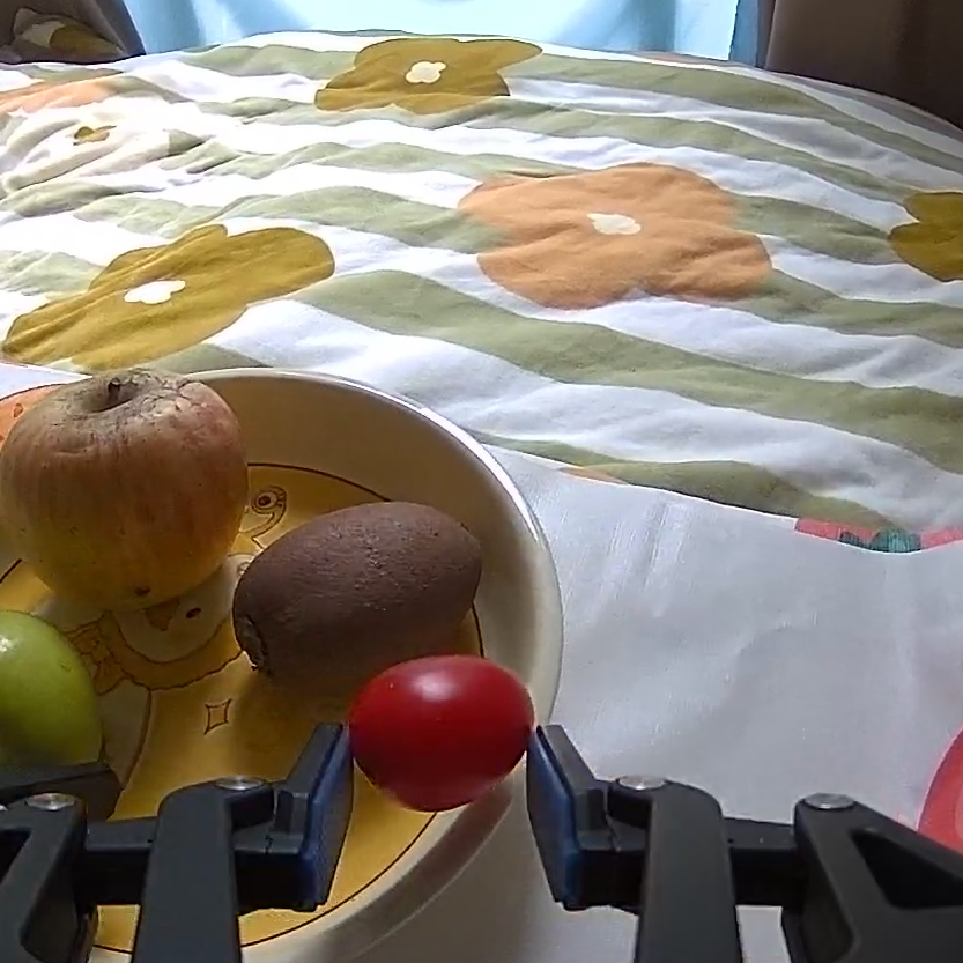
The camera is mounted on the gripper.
Say how far the small red tomato at pixel (x=441, y=731) is from the floral quilt at pixel (x=538, y=210). Roughly is fine.
0.70 m
I'd like the distance from the camera to the floral quilt at pixel (x=538, y=210). Roughly is fine.
0.74 m
Is the width of the small red tomato at pixel (x=441, y=731) above 0.067 m? True or false?
false
I want to know how far the small red tomato at pixel (x=441, y=731) is from the camera. Roughly is fine.
0.14 m
